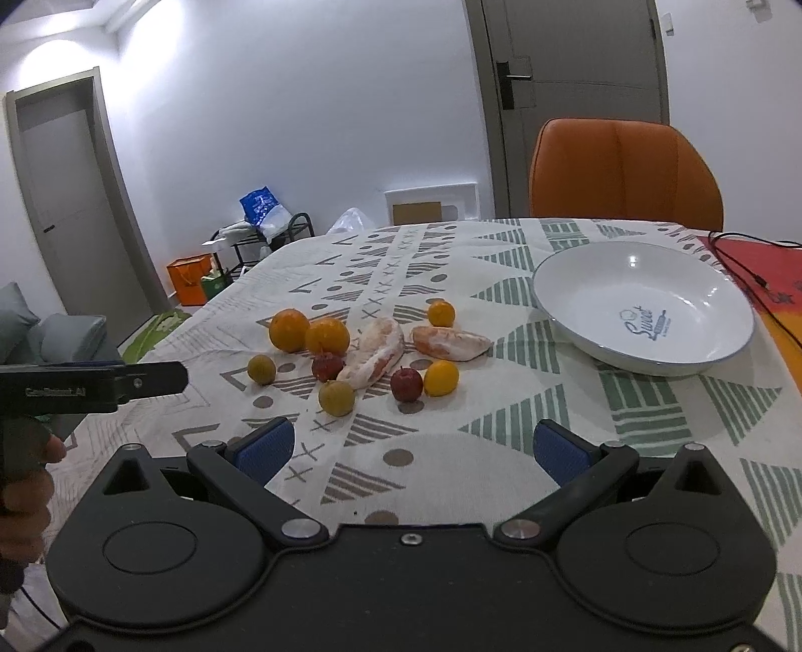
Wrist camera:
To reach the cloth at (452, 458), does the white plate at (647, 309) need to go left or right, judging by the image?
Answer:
Left.
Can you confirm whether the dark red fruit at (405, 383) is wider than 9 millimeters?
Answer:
Yes.
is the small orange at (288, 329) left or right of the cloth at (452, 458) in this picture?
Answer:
Left.
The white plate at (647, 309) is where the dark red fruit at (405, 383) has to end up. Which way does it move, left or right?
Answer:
Right.
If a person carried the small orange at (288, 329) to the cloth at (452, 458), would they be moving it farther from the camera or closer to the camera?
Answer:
Closer.
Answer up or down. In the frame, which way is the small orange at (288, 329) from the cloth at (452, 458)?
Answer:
Up.
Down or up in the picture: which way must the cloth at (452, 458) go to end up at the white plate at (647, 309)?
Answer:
Up.
